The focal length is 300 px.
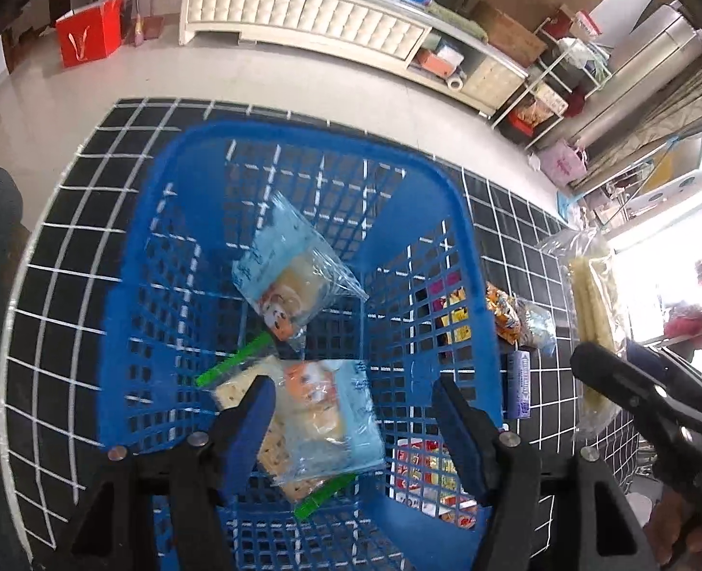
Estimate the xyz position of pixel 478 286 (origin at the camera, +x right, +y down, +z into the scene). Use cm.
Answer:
(6.9, 0.0, 14.9)

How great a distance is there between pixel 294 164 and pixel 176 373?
145mm

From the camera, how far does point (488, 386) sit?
0.434ft

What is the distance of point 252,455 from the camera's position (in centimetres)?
8.0

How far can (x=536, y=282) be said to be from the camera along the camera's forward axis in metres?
0.372

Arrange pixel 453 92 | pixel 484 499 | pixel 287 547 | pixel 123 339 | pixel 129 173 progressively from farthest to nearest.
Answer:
pixel 453 92, pixel 129 173, pixel 287 547, pixel 123 339, pixel 484 499

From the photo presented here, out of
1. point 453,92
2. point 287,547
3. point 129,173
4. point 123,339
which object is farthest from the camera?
point 453,92

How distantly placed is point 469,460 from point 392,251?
0.171m

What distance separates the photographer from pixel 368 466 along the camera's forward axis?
18.3 centimetres

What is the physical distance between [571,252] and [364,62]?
1491mm

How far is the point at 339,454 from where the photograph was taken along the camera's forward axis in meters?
0.173

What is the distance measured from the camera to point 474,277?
15.1 cm

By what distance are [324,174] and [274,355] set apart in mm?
134

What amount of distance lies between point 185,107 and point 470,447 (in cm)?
41.3

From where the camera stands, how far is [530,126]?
130.9cm

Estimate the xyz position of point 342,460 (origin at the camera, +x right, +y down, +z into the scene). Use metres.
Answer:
(-0.006, 0.117, 0.174)

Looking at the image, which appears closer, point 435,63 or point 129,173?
point 129,173

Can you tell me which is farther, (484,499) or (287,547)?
(287,547)

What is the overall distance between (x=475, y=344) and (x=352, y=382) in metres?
0.093

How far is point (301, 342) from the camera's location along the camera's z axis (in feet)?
0.768

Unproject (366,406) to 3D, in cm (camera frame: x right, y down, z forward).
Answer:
(1.1, 8.6, 19.8)

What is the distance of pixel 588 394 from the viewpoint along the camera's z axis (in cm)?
9.9

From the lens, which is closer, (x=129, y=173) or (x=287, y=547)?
(x=287, y=547)
